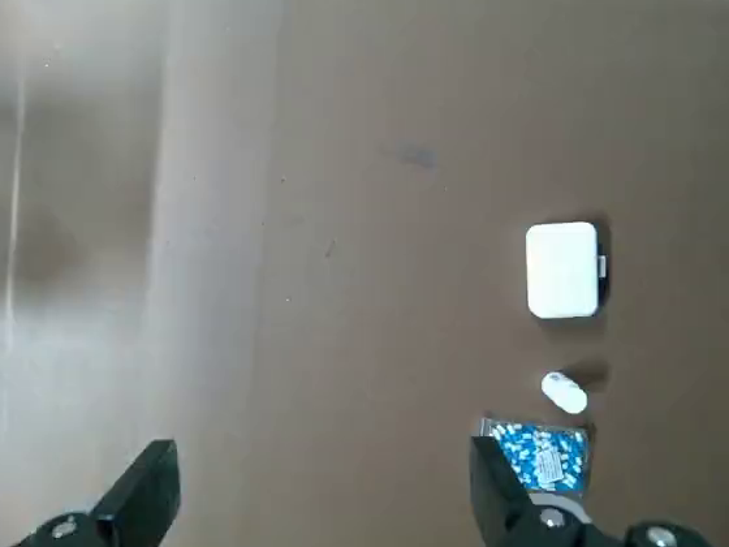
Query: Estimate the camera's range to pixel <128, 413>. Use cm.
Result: 61.7 cm.
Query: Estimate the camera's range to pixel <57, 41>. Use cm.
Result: 56.3 cm.
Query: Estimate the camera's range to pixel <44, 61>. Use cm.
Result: 56.6 cm.
